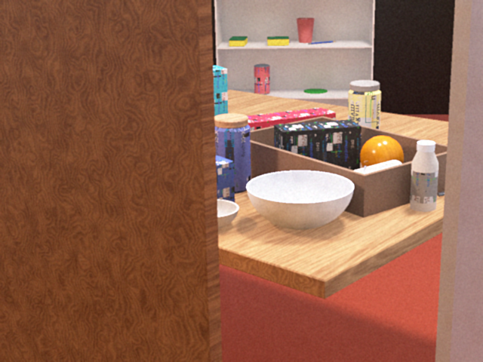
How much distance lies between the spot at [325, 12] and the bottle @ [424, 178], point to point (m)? Best guess: 2.16 m.
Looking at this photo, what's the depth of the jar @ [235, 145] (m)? Maybe 1.50 m.
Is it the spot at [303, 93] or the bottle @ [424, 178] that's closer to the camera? The bottle @ [424, 178], by the look of it.
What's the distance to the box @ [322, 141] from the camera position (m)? It's about 1.60 m away.
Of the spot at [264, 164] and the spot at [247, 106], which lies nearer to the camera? the spot at [264, 164]
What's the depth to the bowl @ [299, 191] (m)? It's 1.44 m away.
